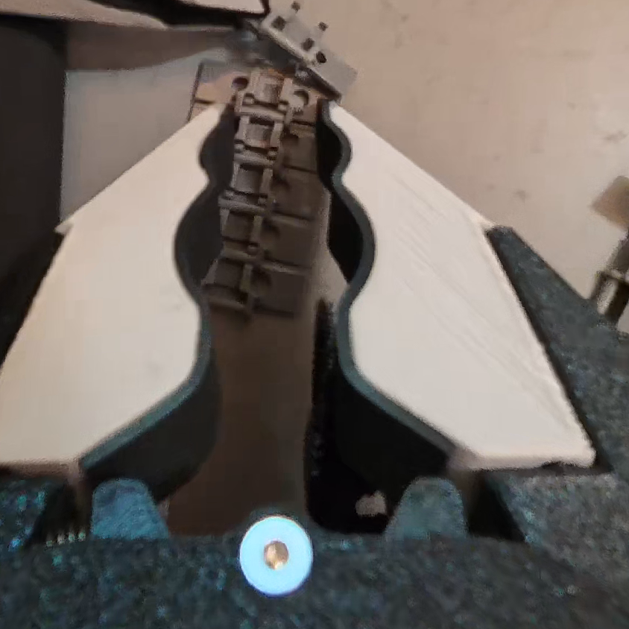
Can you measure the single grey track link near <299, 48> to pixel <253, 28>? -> Roughly 1.3 centimetres.
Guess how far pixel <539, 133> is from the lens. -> Roughly 15.2 centimetres.
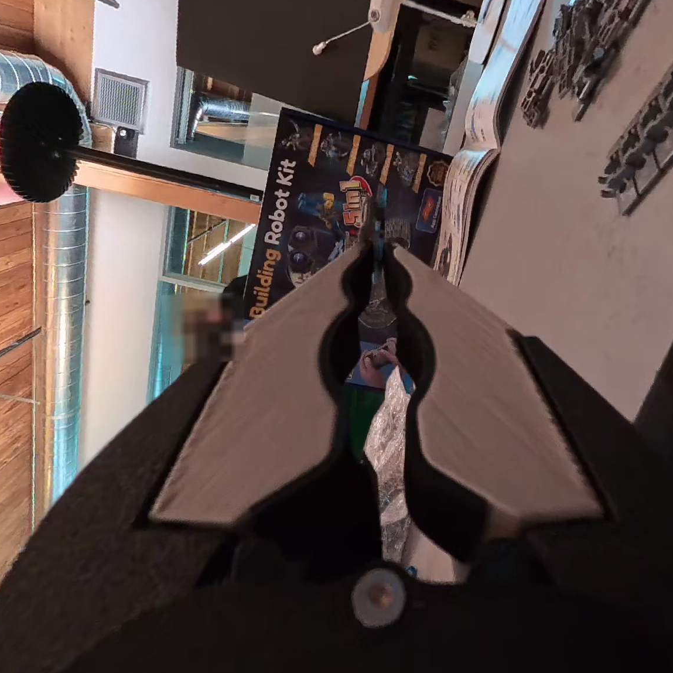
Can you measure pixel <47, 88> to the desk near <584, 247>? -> Roughly 196.7 centimetres.
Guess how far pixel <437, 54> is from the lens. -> Roughly 409.4 centimetres.
